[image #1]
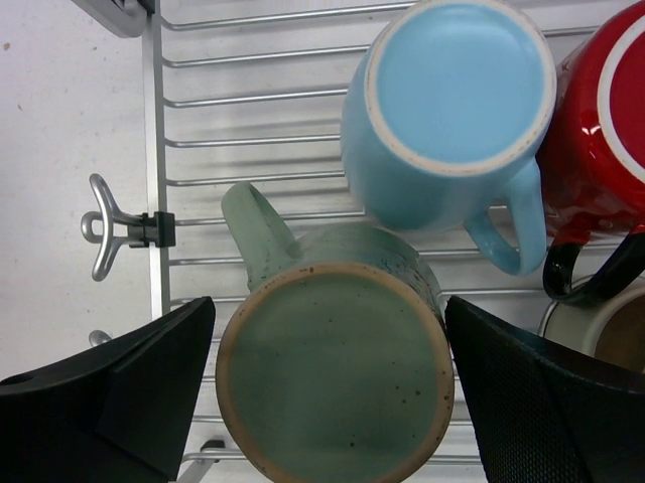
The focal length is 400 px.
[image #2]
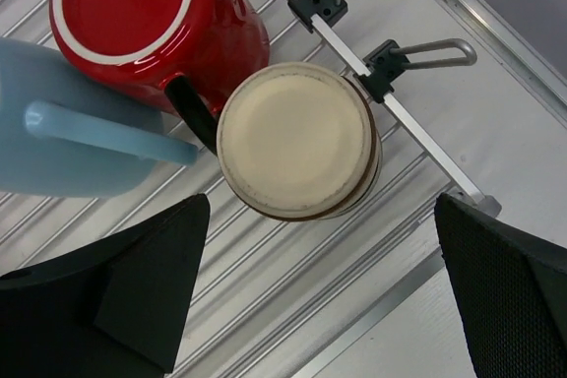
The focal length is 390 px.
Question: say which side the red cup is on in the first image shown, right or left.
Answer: right

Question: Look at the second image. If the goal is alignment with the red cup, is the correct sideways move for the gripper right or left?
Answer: left

